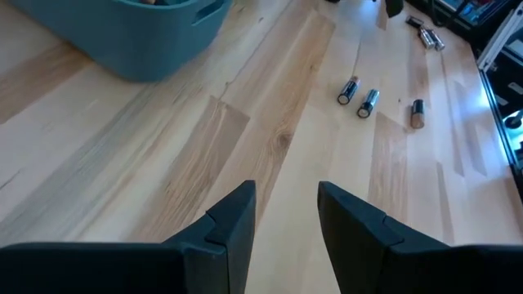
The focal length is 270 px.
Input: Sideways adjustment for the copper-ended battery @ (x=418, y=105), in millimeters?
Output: 196 millimeters to the right.
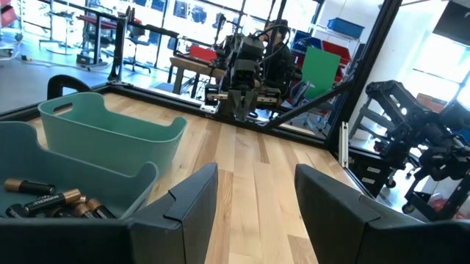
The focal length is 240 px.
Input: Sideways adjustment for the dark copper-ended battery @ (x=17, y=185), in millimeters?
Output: 260 millimeters to the left.
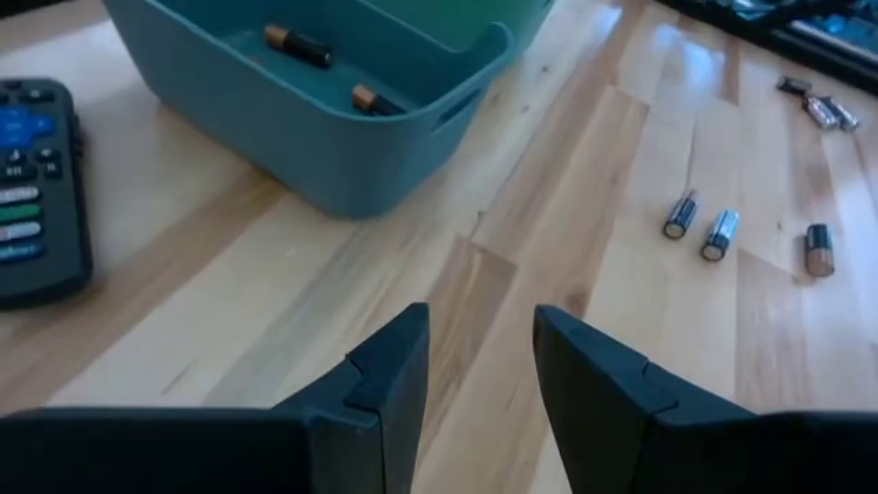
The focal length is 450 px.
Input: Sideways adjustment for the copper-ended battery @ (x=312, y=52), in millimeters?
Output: 104 millimeters to the left.
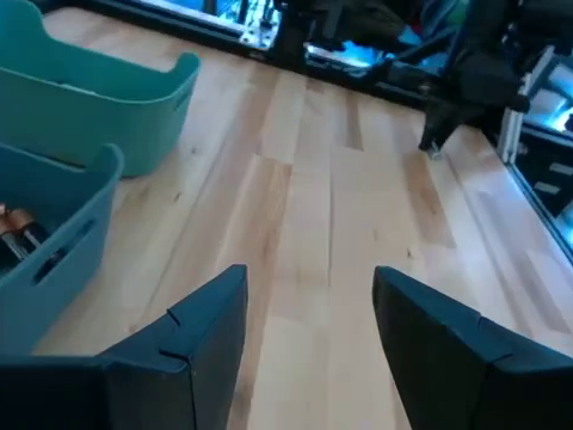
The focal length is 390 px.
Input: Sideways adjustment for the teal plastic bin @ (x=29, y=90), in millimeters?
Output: 189 millimeters to the left.
